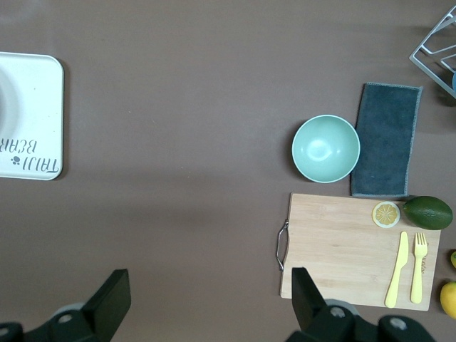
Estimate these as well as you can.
**Question:** Would you say the green bowl is wider than 30 cm?
**Answer:** No.

**Question:** The lemon slice less wide than 8 cm?
**Answer:** Yes.

**Question:** How much distance separates the camera from the green bowl? Tell me briefly.
**Answer:** 57.5 cm or so.

